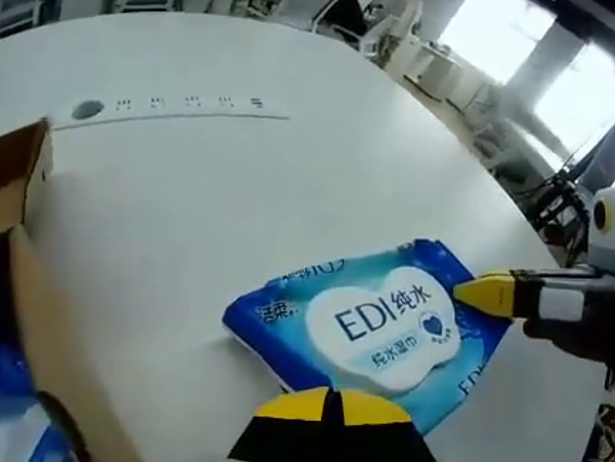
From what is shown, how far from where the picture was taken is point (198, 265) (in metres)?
0.188

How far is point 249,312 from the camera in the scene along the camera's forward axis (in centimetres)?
13.5

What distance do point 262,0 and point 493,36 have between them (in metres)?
3.164

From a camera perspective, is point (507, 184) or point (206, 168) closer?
point (206, 168)

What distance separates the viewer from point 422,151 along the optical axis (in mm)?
450

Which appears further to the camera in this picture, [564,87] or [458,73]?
[458,73]

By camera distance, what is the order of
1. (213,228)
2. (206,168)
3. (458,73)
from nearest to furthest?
(213,228)
(206,168)
(458,73)

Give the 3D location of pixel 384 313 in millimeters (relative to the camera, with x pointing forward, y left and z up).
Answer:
(164, -44, -48)

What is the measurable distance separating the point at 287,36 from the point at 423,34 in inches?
161.51

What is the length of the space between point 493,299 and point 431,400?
85 millimetres

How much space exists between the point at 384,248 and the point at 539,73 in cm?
428.0

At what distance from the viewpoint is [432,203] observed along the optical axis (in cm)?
35.0

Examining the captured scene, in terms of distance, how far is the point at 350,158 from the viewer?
34.2 centimetres

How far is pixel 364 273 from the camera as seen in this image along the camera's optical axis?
0.598 ft

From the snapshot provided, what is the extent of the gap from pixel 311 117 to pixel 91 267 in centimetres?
31.6

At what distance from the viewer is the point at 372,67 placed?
729mm

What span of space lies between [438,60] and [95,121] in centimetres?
416.5

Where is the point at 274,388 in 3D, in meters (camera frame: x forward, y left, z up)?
(0.154, 0.020, -0.089)

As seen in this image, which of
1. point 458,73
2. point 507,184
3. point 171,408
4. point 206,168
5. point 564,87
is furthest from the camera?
point 458,73

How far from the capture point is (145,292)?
16.3 centimetres

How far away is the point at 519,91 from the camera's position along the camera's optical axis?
2.895 metres

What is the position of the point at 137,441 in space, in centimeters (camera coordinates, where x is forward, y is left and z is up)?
(10.6, 9.1, -10.4)
